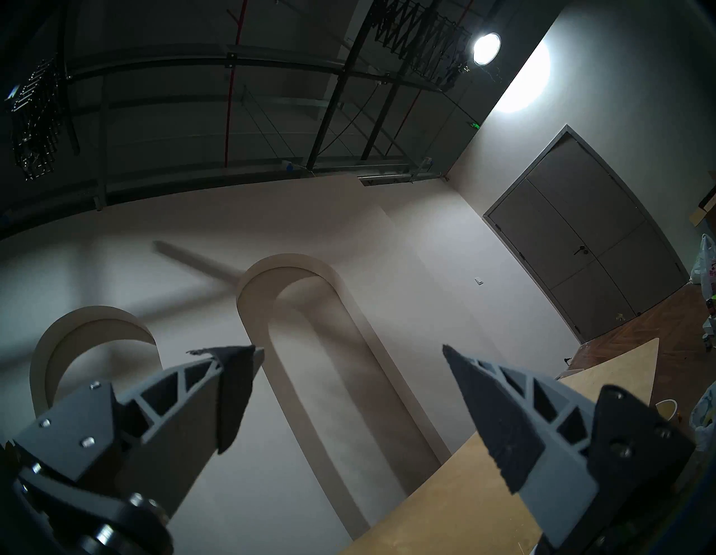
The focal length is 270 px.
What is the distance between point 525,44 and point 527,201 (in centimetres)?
267.9

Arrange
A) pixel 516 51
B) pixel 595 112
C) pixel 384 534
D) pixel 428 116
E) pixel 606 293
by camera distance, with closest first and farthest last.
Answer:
pixel 384 534 < pixel 595 112 < pixel 606 293 < pixel 516 51 < pixel 428 116

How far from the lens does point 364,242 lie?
237.5 centimetres

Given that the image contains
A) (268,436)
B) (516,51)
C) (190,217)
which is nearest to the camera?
(268,436)

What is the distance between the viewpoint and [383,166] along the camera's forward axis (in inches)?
132.20

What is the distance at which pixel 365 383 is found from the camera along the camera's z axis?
1.87 metres

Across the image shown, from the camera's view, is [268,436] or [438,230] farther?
[438,230]

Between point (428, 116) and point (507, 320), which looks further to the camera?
point (428, 116)

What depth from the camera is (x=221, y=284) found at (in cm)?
172.0

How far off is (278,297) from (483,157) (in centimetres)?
324.1

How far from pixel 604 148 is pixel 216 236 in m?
3.79

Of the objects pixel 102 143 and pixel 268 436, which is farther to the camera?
pixel 102 143

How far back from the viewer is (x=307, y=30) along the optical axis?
273.3cm

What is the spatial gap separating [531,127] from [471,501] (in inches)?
148.04

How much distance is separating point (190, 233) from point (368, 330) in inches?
57.03

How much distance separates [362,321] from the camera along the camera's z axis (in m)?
2.00

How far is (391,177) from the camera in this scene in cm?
338.1

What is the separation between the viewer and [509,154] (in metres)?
3.18

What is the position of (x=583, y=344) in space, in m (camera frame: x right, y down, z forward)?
(2.764, 0.803, 2.896)

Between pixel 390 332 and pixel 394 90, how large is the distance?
2989mm

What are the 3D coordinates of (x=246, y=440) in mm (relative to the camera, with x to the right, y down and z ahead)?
(-548, 830, 1299)

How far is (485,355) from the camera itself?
7.003ft

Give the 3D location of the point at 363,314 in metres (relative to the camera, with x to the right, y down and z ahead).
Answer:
(0.067, 0.261, 1.962)
